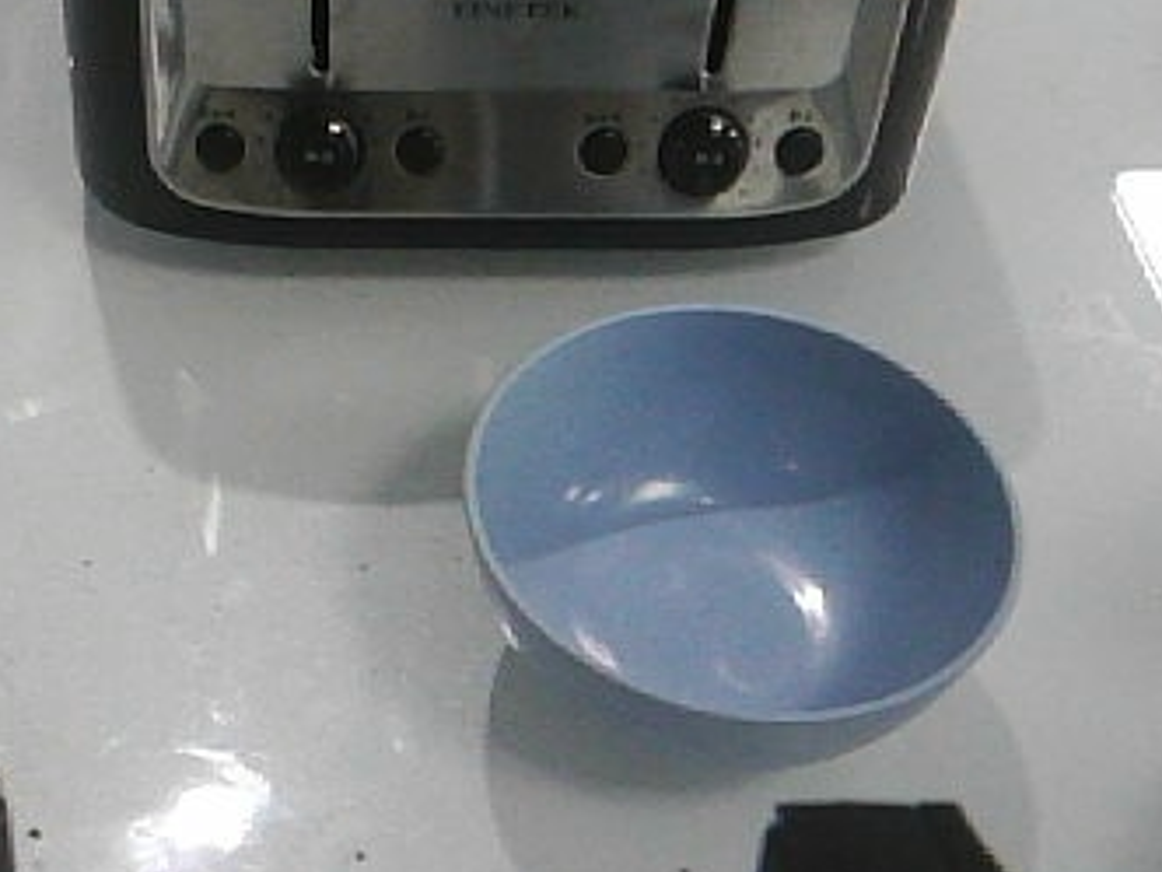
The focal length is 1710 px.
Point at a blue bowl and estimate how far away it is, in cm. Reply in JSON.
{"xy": [729, 513], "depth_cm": 47.5}
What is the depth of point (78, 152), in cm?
53.2
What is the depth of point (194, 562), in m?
0.468
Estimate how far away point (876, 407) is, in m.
0.455
